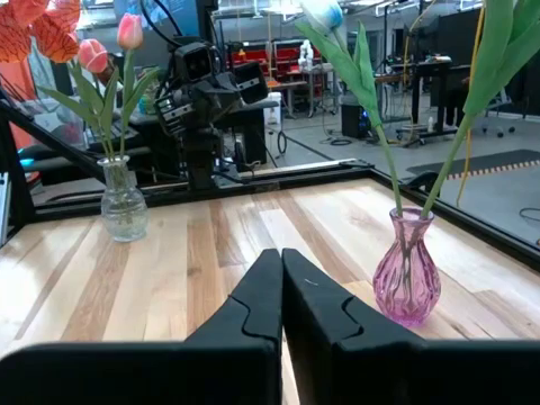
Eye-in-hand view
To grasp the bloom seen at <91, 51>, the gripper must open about 1.4 inches.
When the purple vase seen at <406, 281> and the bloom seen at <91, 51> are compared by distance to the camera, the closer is the purple vase.
